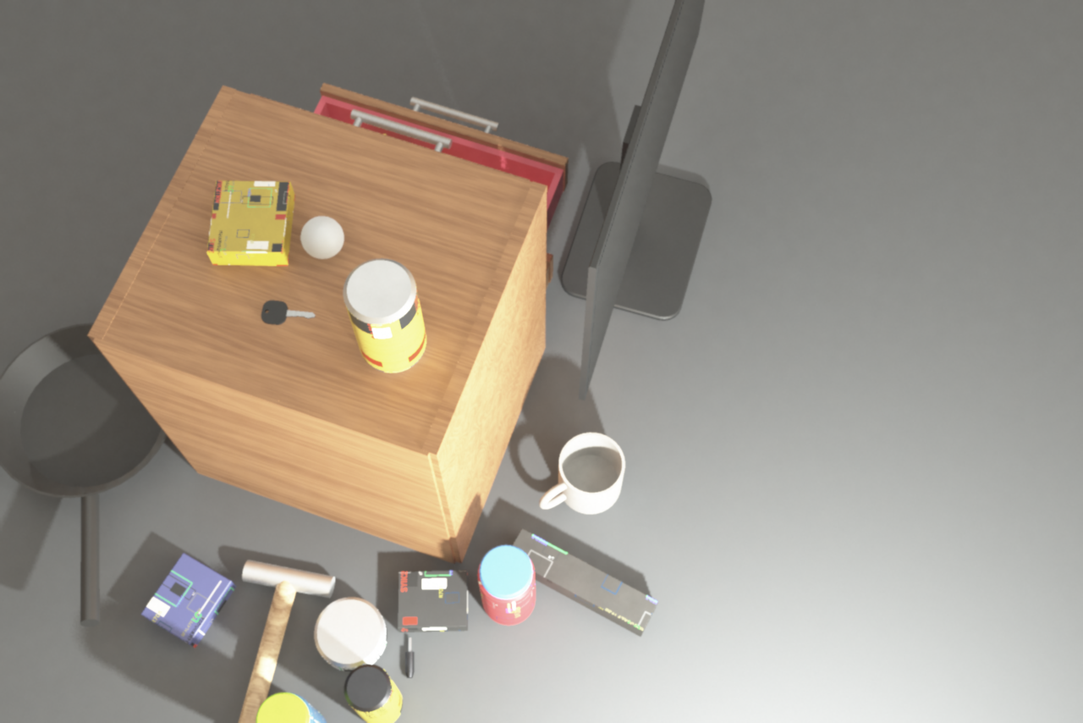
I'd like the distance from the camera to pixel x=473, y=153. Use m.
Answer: Somewhere near 1.59m.
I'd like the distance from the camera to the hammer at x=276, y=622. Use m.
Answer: Somewhere near 1.56m.
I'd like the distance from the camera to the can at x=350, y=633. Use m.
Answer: Somewhere near 1.54m.
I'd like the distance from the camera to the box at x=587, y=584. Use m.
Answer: Somewhere near 1.56m.
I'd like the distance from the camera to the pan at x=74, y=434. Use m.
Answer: Somewhere near 1.67m.
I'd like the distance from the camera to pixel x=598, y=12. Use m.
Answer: Somewhere near 1.94m.
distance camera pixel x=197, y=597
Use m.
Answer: Estimated at 1.56m.
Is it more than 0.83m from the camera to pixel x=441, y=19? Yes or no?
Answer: Yes.
